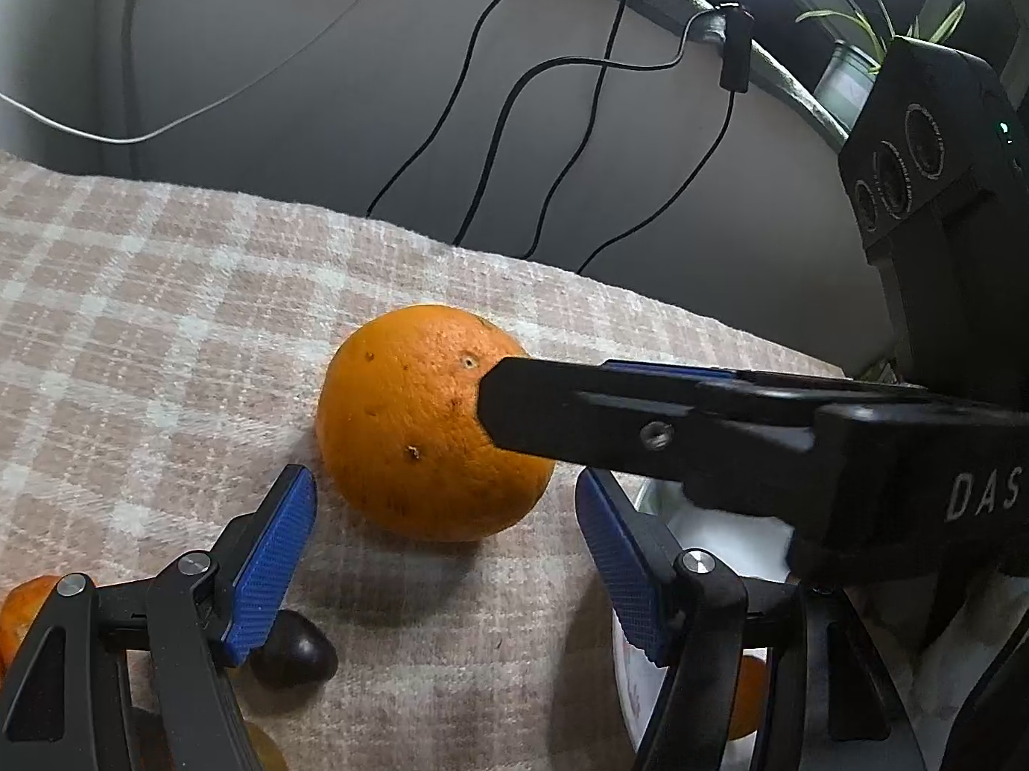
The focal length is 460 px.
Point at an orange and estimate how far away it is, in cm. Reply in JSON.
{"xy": [428, 422], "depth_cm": 10.9}
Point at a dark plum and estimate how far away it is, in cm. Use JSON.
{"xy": [296, 649], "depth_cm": 9.6}
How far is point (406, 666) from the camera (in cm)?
11.5
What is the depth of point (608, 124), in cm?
31.3
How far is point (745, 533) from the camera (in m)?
0.17
